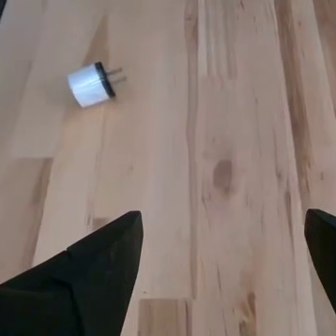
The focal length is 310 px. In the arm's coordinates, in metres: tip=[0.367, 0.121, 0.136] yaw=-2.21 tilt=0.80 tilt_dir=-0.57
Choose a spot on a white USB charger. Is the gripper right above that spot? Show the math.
White USB charger: pixel (90, 85)
Where the gripper would land: (228, 269)
Gap right in the picture ≈ -0.119 m
Gap up in the picture ≈ 0.156 m
Picture right, in the arm's axes = (cos(yaw), sin(yaw)) = (cos(-2.21), sin(-2.21)) = (-0.597, -0.803)
Picture up, in the arm's axes = (-sin(yaw), cos(yaw)) = (0.803, -0.597)
Move = gap right * picture right + gap up * picture up = -0.119 * (-0.597, -0.803) + 0.156 * (0.803, -0.597) = (0.196, 0.002) m
Target = tip + move = (0.367, 0.121) + (0.196, 0.002) = (0.563, 0.123) m
Length of the move = sqrt(0.196^2 + 0.002^2) = 0.196 m
Lined up (within 0.02 m)? 0.196 >= 0.02, so no
